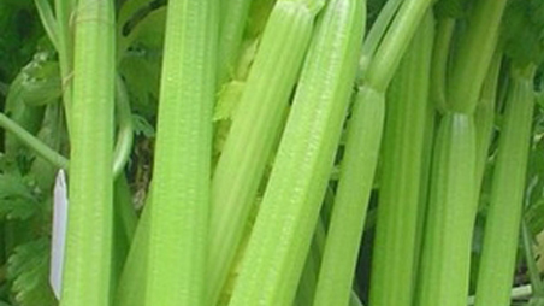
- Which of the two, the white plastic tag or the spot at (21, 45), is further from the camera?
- the spot at (21, 45)
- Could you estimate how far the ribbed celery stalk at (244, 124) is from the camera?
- about 90 cm
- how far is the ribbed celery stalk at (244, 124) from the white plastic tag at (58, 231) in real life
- about 14 cm
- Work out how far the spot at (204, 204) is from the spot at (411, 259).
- about 16 cm
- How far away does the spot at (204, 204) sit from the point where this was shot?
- about 89 cm
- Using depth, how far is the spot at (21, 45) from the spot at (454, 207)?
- about 42 cm
